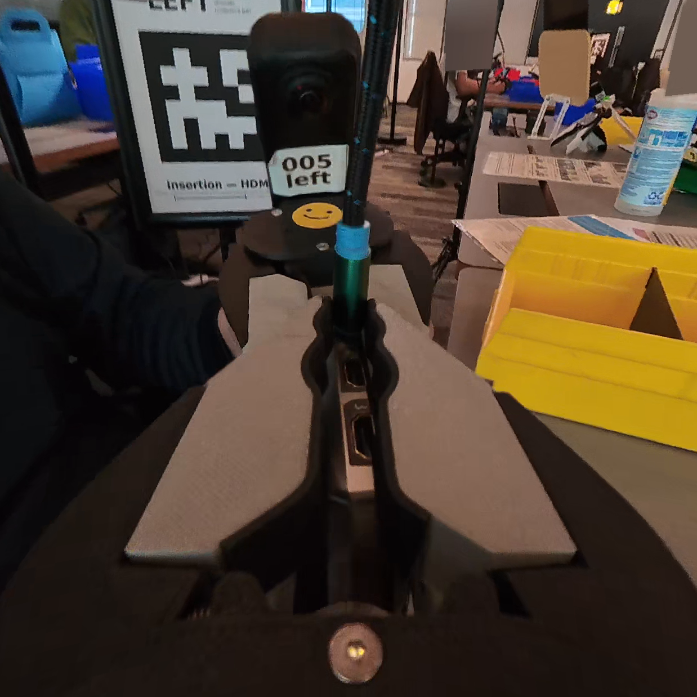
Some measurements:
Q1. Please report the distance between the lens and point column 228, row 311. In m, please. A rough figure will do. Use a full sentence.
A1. The camera is separated from point column 228, row 311 by 0.19 metres.

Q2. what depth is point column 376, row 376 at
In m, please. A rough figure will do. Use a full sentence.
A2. The image puts point column 376, row 376 at a depth of 0.11 metres.

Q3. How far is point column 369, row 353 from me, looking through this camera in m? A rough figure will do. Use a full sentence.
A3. Measured from the camera, point column 369, row 353 is 0.13 metres away.

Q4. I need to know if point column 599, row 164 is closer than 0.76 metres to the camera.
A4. No

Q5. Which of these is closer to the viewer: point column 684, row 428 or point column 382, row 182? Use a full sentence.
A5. Between point column 684, row 428 and point column 382, row 182, the lens is nearest to point column 684, row 428.

